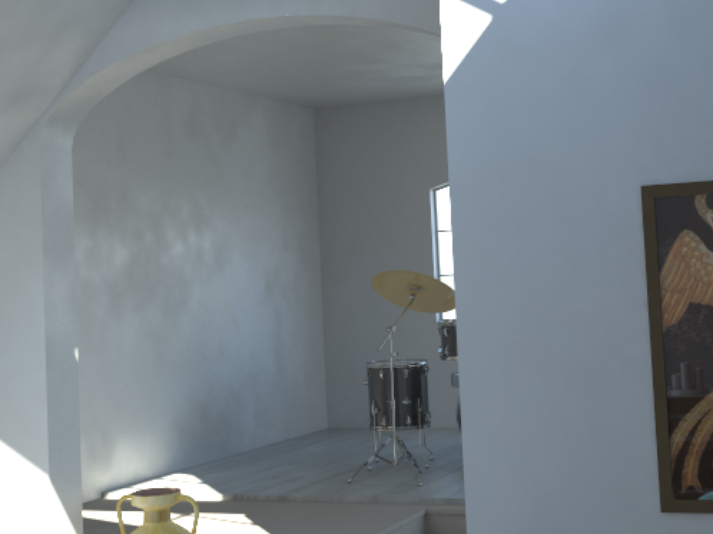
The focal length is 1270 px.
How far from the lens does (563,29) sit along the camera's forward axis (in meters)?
4.18

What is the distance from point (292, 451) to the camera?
33.6 feet

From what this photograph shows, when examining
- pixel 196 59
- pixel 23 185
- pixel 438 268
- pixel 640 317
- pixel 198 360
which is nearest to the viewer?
pixel 640 317

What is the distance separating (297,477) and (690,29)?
5.52 metres

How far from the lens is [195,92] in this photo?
32.7 feet

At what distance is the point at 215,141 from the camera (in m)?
10.2

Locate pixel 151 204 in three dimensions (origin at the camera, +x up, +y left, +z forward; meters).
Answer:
(0.46, 1.49, 9.36)

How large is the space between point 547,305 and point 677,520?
0.80m

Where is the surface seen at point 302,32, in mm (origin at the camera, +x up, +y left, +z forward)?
(1517, 346, 8165)

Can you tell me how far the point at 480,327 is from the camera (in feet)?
14.2

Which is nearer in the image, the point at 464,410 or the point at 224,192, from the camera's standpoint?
the point at 464,410

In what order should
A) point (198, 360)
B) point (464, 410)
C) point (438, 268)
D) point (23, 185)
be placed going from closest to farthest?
1. point (464, 410)
2. point (23, 185)
3. point (198, 360)
4. point (438, 268)

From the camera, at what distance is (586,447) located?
4164 millimetres

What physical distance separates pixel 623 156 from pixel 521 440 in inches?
39.5

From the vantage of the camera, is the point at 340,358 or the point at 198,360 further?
the point at 340,358

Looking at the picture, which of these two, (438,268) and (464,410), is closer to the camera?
(464,410)

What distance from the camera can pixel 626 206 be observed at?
4.10 metres

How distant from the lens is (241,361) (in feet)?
34.2

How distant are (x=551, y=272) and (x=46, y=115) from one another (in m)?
3.43

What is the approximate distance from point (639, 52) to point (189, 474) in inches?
238

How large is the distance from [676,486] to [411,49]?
5.41 meters

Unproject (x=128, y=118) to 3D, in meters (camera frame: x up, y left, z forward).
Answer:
(1.07, 1.63, 9.15)

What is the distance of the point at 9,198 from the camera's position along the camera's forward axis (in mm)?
6769
